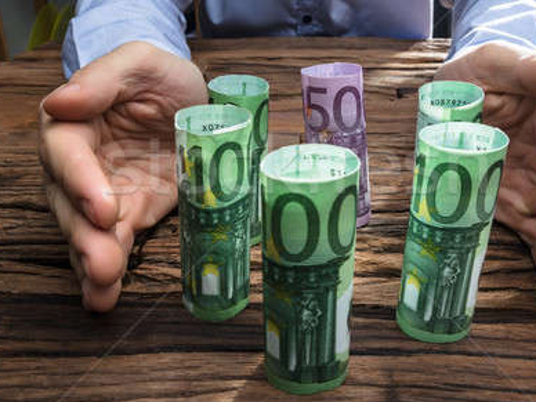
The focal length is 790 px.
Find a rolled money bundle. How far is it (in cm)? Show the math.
Location: (308, 263)
Opposite edges: (305, 393), (308, 144)
Apparent size = sqrt((308 - 305)^2 + (393 - 144)^2) = 249 px
True size ≈ 9.0 cm
Distance from the camera = focal length * true size / apparent size = 790 * 9.0 / 249 = 28.6 cm
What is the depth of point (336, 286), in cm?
28.8
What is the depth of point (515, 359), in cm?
29.0
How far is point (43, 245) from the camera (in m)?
0.35
